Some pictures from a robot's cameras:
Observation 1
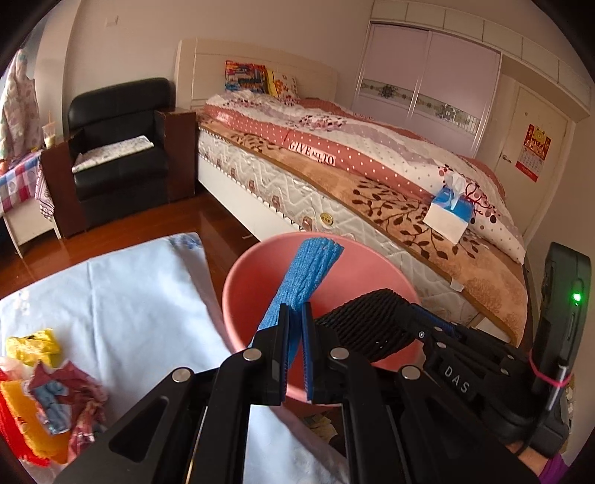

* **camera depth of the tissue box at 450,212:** 0.407 m
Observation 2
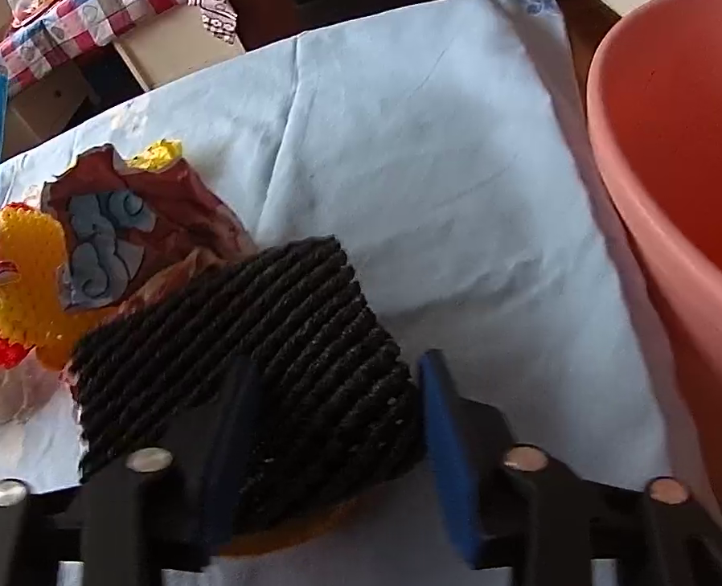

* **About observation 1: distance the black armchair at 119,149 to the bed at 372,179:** 1.282 m
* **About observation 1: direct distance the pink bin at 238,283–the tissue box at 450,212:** 0.443 m
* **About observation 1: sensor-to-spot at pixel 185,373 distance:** 0.064 m
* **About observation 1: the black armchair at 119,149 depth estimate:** 0.891 m
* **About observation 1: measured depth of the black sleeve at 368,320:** 0.195 m
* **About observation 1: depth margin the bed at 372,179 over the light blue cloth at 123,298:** 0.370 m
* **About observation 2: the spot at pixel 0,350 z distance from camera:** 0.173 m
